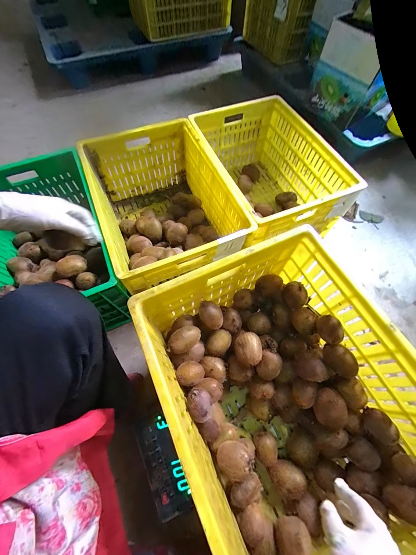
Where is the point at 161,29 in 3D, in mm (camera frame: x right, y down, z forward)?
(-280, -1490, 1363)

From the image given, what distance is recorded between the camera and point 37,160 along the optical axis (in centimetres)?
64.7

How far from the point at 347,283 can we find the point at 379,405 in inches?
9.39

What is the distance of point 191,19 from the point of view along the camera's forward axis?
1527mm

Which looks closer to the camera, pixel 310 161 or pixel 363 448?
pixel 363 448

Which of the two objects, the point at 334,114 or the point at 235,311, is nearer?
the point at 235,311

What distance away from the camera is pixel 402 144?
1.046 metres

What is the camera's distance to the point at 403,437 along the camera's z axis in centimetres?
38.9

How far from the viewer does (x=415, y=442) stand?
37.4 cm

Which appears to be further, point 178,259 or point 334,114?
point 334,114

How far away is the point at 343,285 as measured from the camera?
0.393 metres

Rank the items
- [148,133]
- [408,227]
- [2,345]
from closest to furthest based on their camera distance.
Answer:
[2,345], [148,133], [408,227]

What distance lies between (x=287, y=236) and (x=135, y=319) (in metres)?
0.295

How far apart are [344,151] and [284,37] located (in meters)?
0.721

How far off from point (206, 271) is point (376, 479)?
1.533 ft

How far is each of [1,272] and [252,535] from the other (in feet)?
2.815

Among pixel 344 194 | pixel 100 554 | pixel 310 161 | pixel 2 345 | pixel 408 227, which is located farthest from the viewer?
pixel 408 227

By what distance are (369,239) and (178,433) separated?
944 mm

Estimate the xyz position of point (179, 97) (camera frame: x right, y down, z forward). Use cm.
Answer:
(-17.5, -112.2, 141.0)

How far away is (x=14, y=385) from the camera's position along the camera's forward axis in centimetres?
28.9

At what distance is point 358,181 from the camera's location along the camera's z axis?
2.077 ft

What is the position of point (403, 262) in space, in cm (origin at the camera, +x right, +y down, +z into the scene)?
(71.6, -5.3, 82.8)

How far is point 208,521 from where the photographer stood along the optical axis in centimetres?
24.4
